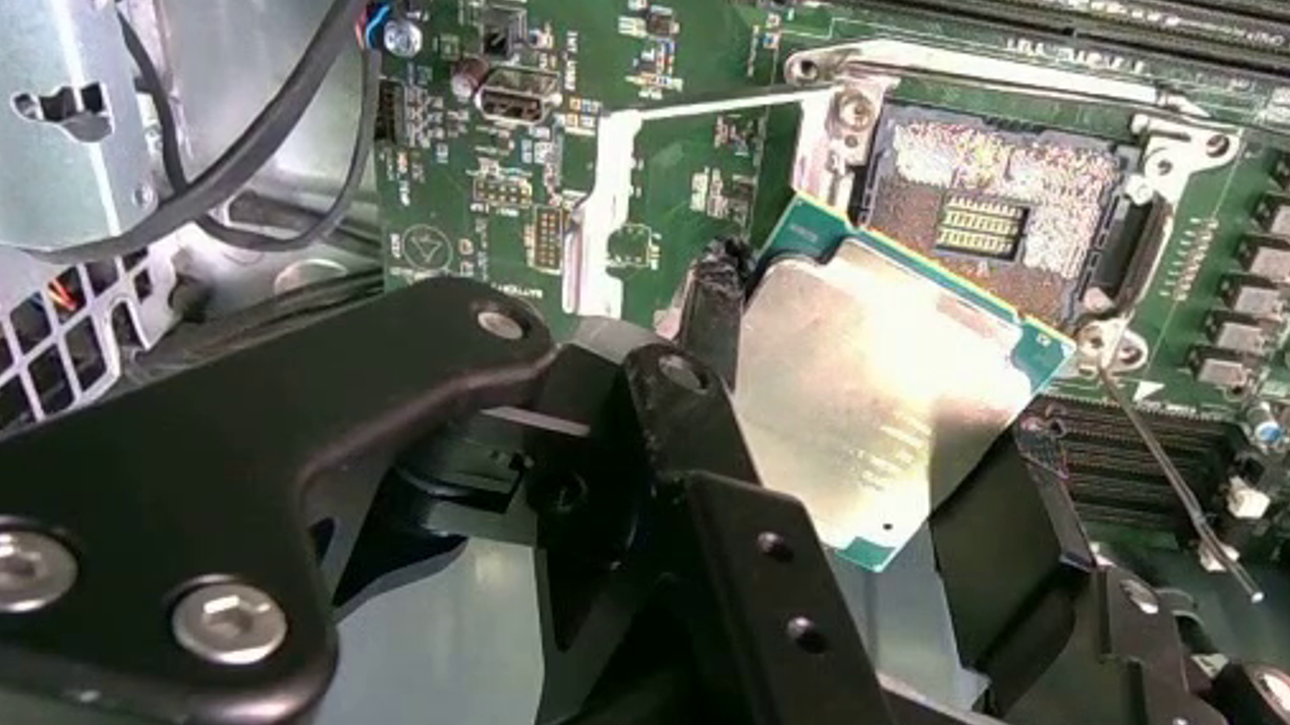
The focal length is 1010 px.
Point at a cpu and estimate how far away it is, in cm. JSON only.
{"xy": [879, 395], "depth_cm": 14.2}
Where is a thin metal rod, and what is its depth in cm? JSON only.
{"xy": [1176, 476], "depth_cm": 27.4}
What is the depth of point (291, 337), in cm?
9.0
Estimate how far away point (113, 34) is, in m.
0.149
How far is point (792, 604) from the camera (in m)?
0.083
